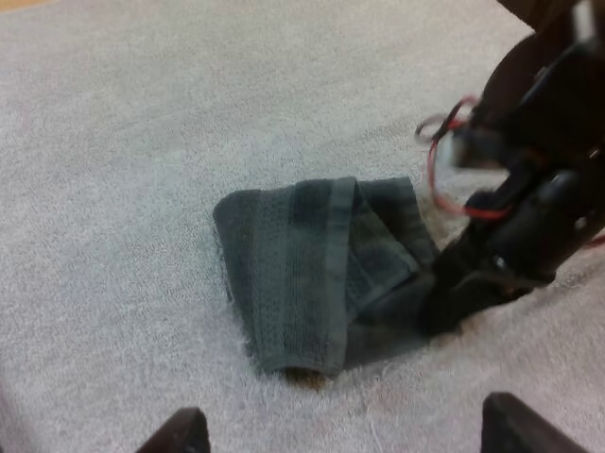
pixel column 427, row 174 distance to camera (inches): 18.3
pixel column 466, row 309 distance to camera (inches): 13.5
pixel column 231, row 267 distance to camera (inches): 15.1
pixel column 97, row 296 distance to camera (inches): 14.5
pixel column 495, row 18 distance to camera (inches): 23.3
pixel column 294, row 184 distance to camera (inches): 17.4
